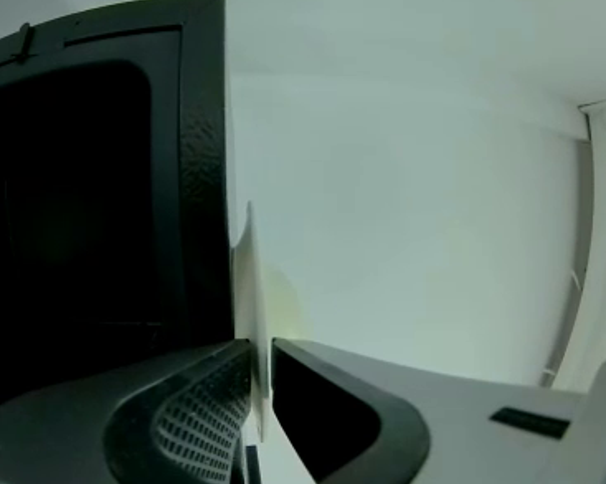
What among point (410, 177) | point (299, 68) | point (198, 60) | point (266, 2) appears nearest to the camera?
point (198, 60)

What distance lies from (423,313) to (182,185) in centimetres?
81.0

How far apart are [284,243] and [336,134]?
0.290 meters

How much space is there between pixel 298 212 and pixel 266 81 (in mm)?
316

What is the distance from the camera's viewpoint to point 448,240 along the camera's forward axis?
72.1cm

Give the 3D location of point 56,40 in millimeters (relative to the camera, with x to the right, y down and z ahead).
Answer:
(-110, -92, 58)

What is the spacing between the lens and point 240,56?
0.456m

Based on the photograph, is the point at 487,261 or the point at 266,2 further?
the point at 487,261

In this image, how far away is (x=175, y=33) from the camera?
0.076 m

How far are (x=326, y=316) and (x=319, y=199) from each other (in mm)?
302

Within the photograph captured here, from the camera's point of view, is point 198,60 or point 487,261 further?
point 487,261

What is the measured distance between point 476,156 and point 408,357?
665 millimetres

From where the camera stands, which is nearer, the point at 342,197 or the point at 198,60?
the point at 198,60

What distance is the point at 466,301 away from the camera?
0.792 meters

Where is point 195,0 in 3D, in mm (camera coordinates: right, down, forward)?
(-44, -108, 74)

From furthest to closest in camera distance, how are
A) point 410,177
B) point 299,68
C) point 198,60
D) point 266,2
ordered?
point 410,177 > point 299,68 > point 266,2 > point 198,60

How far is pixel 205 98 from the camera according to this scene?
8.6 centimetres

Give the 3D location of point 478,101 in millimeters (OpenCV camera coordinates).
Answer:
(591, -436, 676)

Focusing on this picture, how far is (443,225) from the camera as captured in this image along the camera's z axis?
27.77 inches

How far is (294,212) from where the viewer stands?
57.8 centimetres

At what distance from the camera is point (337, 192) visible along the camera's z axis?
59.7 centimetres

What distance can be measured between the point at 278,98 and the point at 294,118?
60 mm

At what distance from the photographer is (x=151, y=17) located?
7.0cm
